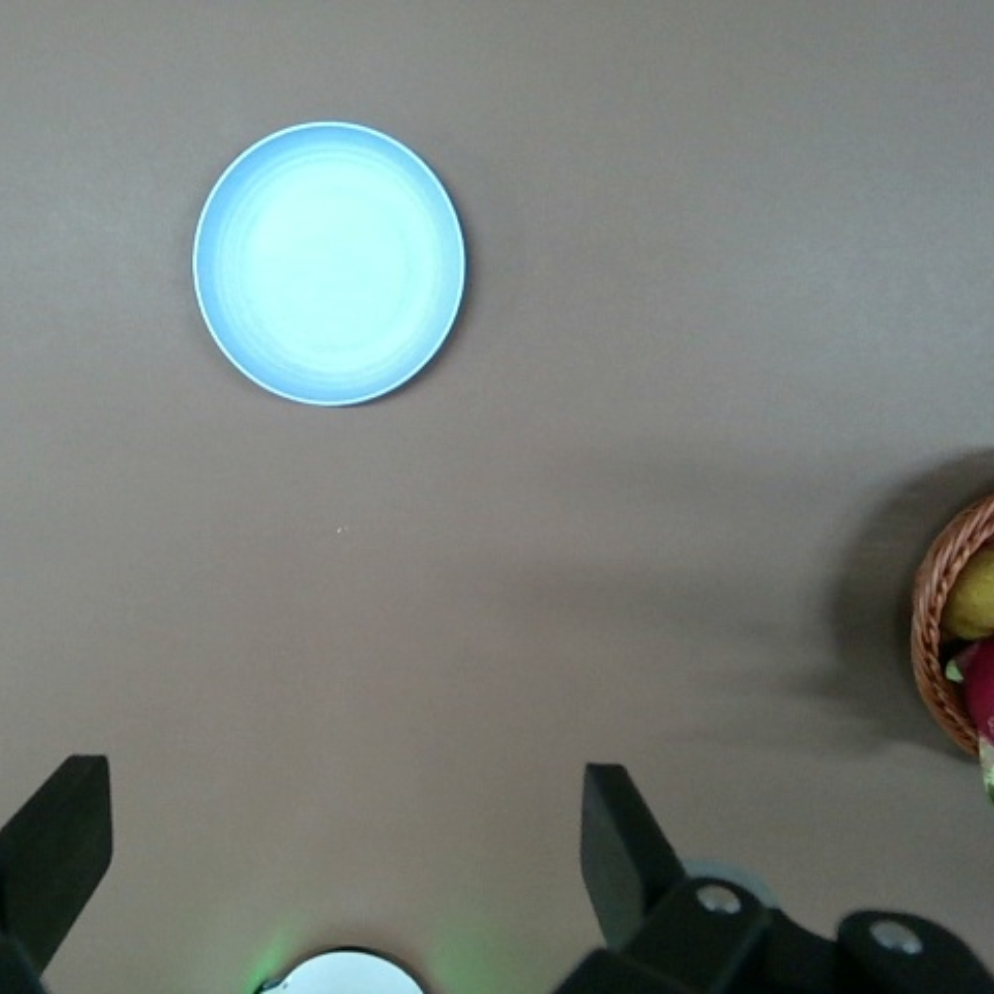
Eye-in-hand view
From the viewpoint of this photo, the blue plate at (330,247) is 59.9 cm away.
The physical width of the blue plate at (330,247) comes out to 19.9 cm.
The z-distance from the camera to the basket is 54.3 cm.
